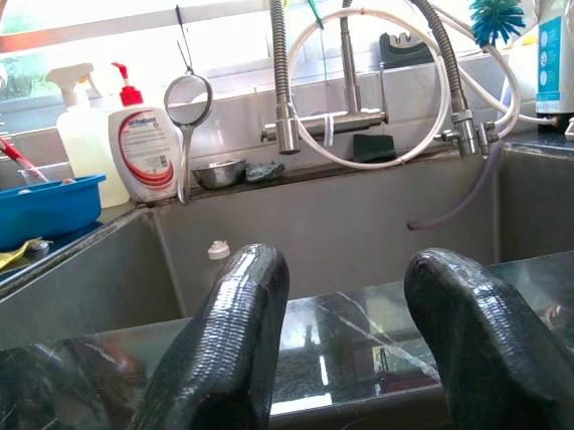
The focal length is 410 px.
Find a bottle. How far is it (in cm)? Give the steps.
Location: (81, 126)
Edges: (63, 143), (107, 131)
Size in pixels = √((107 − 63)² + (143 − 131)²) = 46 px
True size ≈ 6.6 cm
Distance from the camera = focal length × true size ÷ size in pixels = 410 × 6.6 ÷ 46 = 58.8 cm
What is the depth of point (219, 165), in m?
0.581
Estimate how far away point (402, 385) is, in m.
0.125
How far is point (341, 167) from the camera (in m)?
0.584
